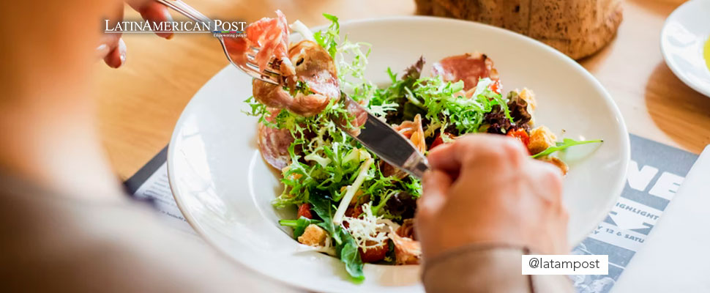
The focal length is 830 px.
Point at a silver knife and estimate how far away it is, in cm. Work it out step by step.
Position in the image: (383, 140)
Edges: (340, 98), (424, 171)
Apparent span = sqrt((424 - 340)^2 + (171 - 98)^2) = 111 px
Physical span: about 6.6 cm
Distance from the camera = focal length * physical span / apparent span = 830 * 6.6 / 111 = 49.4 cm
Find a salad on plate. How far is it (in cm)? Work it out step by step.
Position in the image: (350, 172)
Edges: (260, 134), (599, 140)
Apparent span = sqrt((599 - 260)^2 + (140 - 134)^2) = 339 px
Physical span: about 21.9 cm
Distance from the camera = focal length * physical span / apparent span = 830 * 21.9 / 339 = 53.6 cm
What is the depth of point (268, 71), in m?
0.487
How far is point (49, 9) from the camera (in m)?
0.261
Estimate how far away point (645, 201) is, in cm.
54.1
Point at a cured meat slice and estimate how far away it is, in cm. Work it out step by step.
Position in the image: (309, 77)
Edges: (267, 105), (334, 62)
Apparent span = sqrt((334 - 267)^2 + (105 - 62)^2) = 80 px
Physical span: about 4.8 cm
Distance from the camera = focal length * physical span / apparent span = 830 * 4.8 / 80 = 49.8 cm
